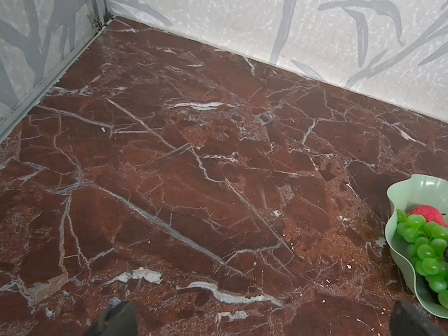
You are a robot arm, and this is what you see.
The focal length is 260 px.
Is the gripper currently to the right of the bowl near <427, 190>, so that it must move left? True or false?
false

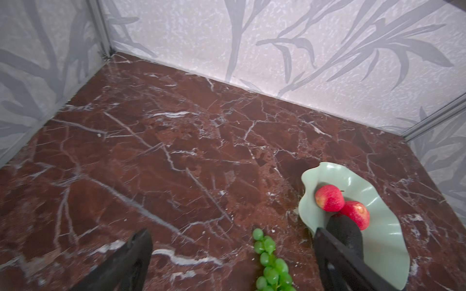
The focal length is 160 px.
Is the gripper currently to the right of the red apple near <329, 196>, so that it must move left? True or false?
false

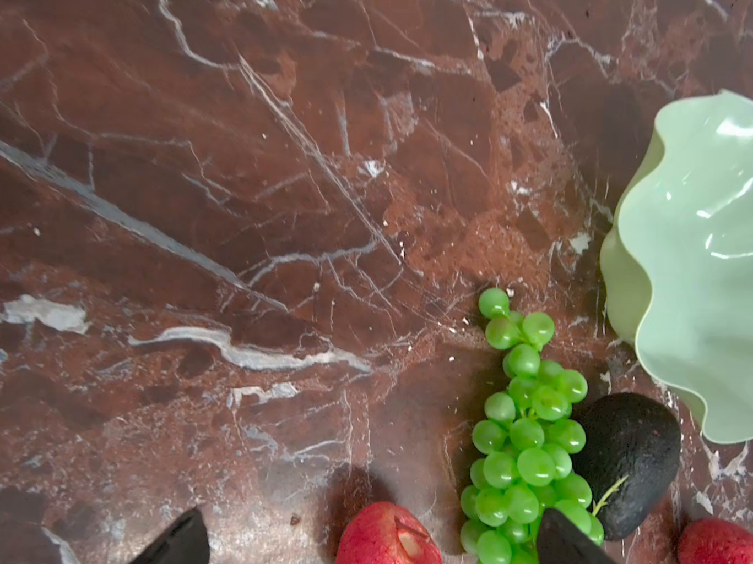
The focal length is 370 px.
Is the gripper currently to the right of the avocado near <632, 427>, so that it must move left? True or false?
false

